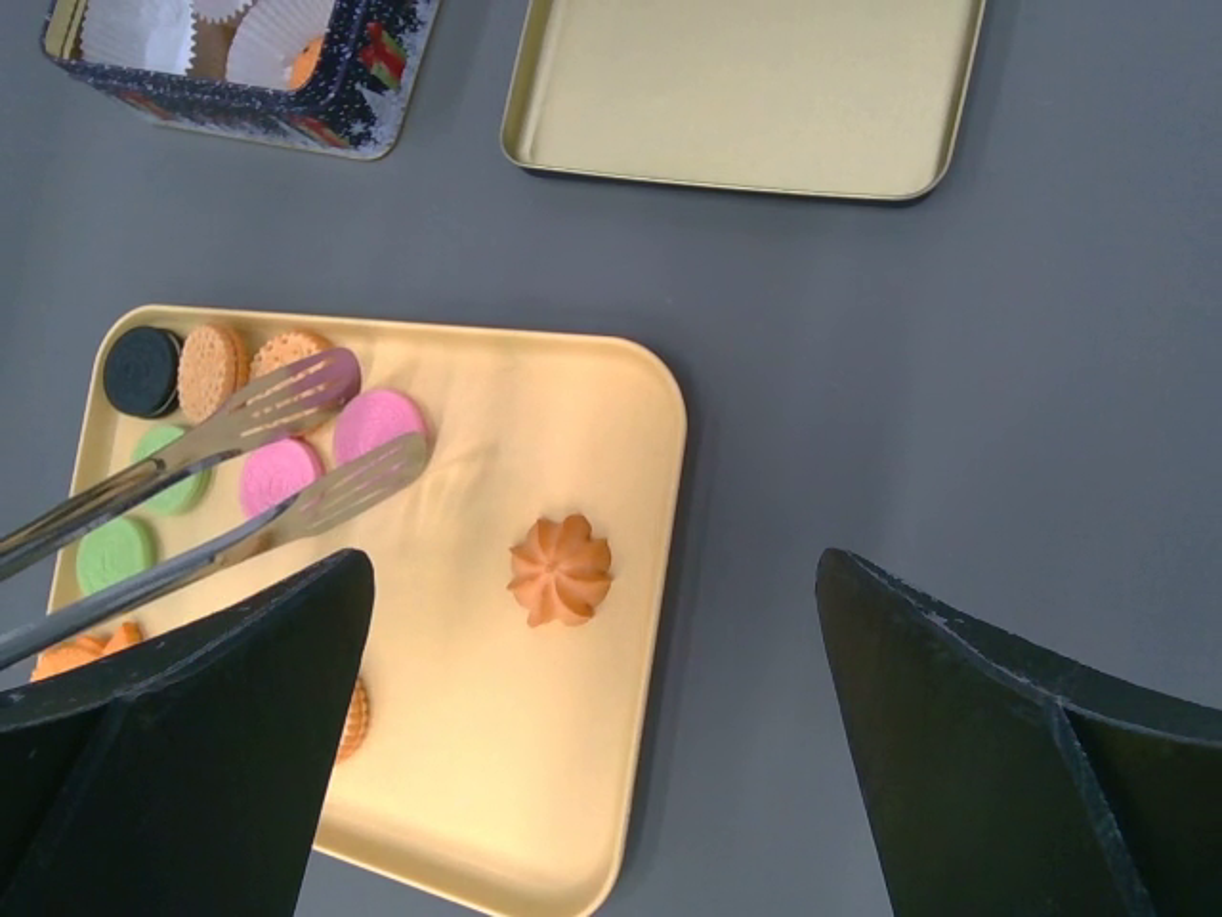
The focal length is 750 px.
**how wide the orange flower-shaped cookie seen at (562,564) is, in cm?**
3.8 cm

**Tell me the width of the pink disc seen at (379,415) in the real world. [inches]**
1.0 in

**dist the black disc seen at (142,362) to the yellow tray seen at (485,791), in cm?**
26.2 cm

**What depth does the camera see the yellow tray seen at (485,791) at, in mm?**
294 mm

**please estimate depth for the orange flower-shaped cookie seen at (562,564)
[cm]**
28.4 cm

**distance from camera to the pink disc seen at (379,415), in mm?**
323 mm

